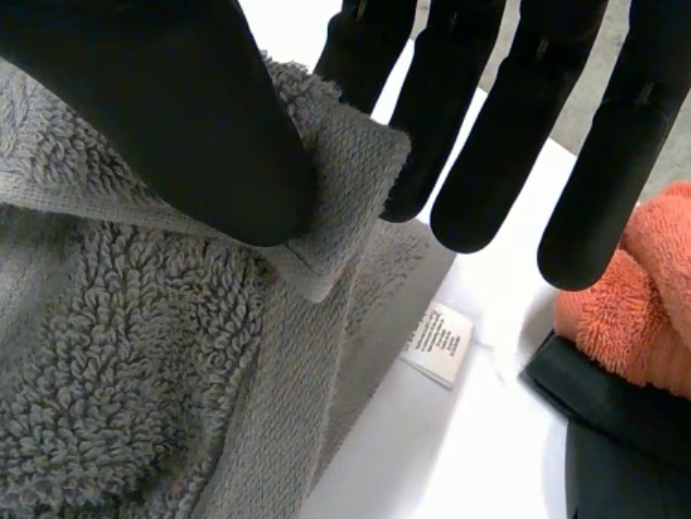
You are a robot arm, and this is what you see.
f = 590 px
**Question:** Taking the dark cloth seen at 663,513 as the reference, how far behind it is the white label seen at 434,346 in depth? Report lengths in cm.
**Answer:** 4.3 centimeters

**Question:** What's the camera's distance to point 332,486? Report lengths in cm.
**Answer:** 18.0 centimeters

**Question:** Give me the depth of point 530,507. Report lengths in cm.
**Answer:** 20.8 centimeters

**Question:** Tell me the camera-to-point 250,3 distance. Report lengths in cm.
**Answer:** 49.3 centimeters

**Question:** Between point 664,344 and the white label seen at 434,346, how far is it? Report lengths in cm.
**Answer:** 9.0 centimeters

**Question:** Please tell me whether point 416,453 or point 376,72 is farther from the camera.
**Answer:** point 416,453

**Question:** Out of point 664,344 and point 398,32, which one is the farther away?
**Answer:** point 664,344

